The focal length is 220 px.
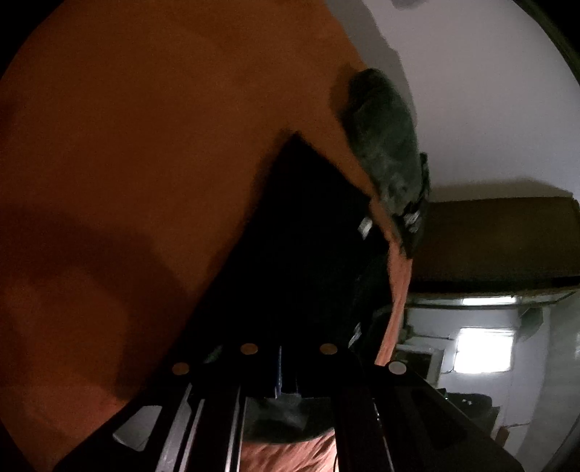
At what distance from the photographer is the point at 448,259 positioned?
1.077m

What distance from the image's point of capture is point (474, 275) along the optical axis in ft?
3.057

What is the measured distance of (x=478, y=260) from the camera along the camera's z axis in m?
0.937
